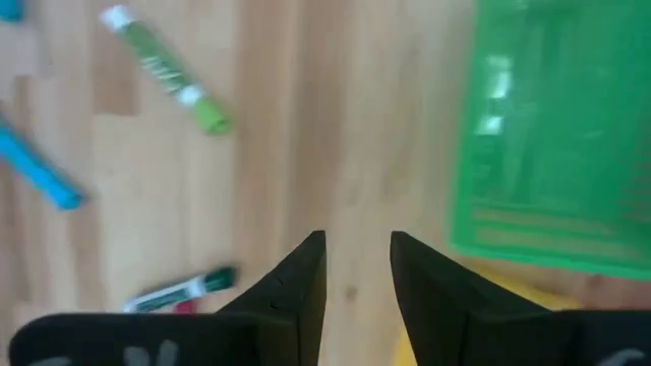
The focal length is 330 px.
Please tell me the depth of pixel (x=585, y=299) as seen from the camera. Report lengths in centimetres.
21.1 cm
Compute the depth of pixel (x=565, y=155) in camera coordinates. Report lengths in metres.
0.198 m
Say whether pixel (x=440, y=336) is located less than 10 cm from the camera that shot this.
Yes
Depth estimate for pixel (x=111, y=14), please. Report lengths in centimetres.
24.6 cm
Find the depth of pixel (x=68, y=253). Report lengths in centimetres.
31.8 cm
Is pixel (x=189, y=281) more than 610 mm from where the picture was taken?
No
